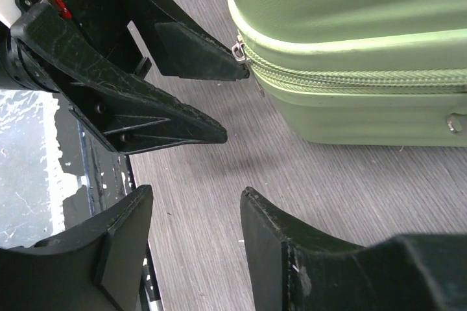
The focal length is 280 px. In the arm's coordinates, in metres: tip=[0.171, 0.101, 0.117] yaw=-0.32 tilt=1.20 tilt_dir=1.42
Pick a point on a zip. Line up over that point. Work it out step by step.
Zip: pixel (442, 81)
Going straight down, the gripper lands at: (248, 213)
Offset right in the picture ≈ 0.105 m
Offset up in the picture ≈ 0.026 m
Picture right, in the arm's axes = (cos(yaw), sin(yaw)) = (cos(-0.32), sin(-0.32)) = (0.949, -0.315)
Picture up, in the arm's axes = (-sin(yaw), cos(yaw)) = (0.315, 0.949)
Move = offset right × picture right + offset up × picture up = 0.105 × (0.949, -0.315) + 0.026 × (0.315, 0.949) = (0.108, -0.008) m
New position = tip + move = (0.171, 0.101) + (0.108, -0.008) = (0.279, 0.093) m
Distance to move = √(0.108² + (-0.008)²) = 0.108 m
Lined up to begin with (within 0.02 m)? 0.108 ≥ 0.02, so no
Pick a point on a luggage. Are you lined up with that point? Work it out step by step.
Luggage: pixel (364, 64)
Going straight down, the gripper lands at: (248, 213)
Offset right in the picture ≈ 0.083 m
Offset up in the picture ≈ 0.036 m
Picture right, in the arm's axes = (cos(yaw), sin(yaw)) = (cos(-0.32), sin(-0.32)) = (0.949, -0.315)
Picture up, in the arm's axes = (-sin(yaw), cos(yaw)) = (0.315, 0.949)
Move = offset right × picture right + offset up × picture up = 0.083 × (0.949, -0.315) + 0.036 × (0.315, 0.949) = (0.090, 0.008) m
New position = tip + move = (0.171, 0.101) + (0.090, 0.008) = (0.261, 0.109) m
Distance to move = √(0.090² + 0.008²) = 0.090 m
Lined up (within 0.02 m)? 0.090 ≥ 0.02, so no
